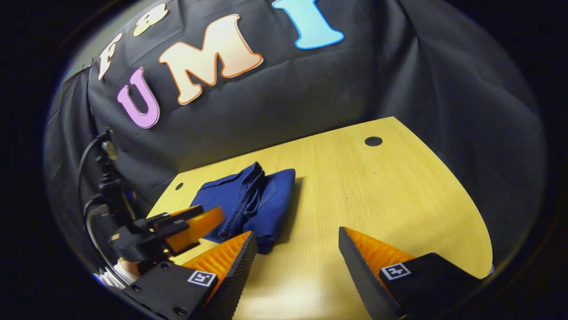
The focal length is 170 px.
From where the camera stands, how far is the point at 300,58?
0.463 meters

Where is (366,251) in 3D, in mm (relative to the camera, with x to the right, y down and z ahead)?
(57, 75, 94)

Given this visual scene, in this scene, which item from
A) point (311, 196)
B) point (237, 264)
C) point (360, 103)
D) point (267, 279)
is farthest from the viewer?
point (360, 103)

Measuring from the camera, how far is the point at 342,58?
0.447 meters

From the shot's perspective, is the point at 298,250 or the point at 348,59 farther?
the point at 348,59

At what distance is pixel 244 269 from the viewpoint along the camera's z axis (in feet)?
0.328

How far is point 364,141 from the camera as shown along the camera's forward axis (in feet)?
1.607

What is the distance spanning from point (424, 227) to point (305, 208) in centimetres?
26.7

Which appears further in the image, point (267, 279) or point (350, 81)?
point (350, 81)

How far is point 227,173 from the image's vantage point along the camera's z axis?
65.0 cm

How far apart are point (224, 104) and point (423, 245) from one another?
736mm

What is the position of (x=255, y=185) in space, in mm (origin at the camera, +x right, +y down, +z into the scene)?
(-68, 70, 397)

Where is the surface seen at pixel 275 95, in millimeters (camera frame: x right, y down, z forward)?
(-31, -257, 554)

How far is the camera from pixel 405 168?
334mm

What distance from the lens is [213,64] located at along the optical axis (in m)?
0.482

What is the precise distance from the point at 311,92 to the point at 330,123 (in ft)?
0.512

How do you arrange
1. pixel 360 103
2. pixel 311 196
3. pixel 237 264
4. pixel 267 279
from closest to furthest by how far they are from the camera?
pixel 237 264
pixel 267 279
pixel 311 196
pixel 360 103

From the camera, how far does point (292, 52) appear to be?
45.2 cm

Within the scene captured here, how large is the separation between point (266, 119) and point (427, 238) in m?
0.629

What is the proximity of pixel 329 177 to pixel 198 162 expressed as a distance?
63.6cm

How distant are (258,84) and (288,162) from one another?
325mm

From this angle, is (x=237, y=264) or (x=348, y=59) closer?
(x=237, y=264)

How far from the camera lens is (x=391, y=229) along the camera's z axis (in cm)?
23.7
